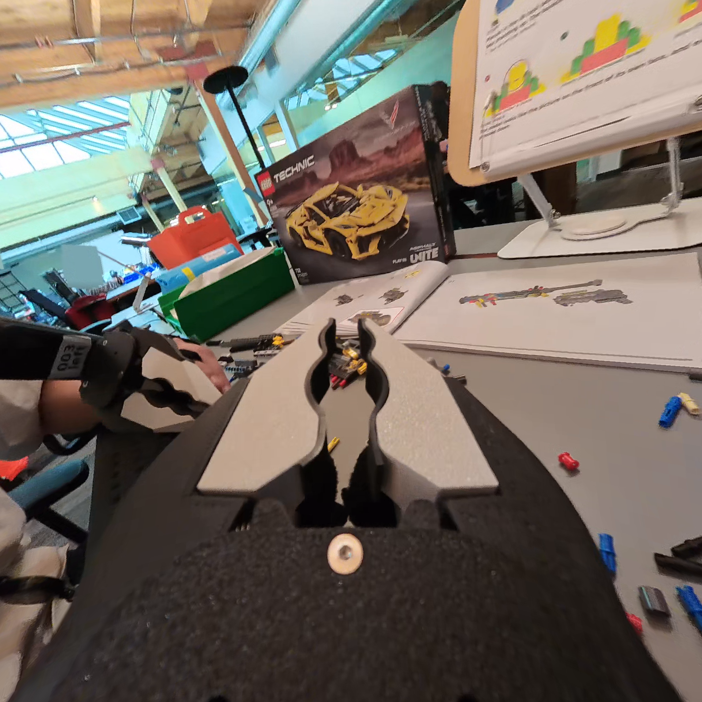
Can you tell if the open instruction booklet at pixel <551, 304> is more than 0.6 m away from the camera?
No.
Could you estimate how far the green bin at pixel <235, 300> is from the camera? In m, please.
0.662
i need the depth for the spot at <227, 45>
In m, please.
4.584
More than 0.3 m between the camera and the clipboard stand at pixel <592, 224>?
Yes.
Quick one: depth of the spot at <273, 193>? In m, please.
0.640
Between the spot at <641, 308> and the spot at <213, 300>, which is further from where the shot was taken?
spot at <213, 300>
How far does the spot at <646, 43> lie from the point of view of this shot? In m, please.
0.275
